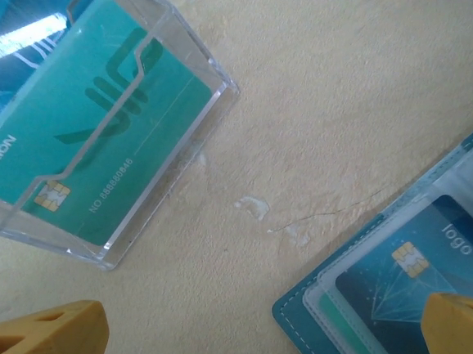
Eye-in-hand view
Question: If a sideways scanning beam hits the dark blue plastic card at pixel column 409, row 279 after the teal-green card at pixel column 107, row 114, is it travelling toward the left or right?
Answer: right

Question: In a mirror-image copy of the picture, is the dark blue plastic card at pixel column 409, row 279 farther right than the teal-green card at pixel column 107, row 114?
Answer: no

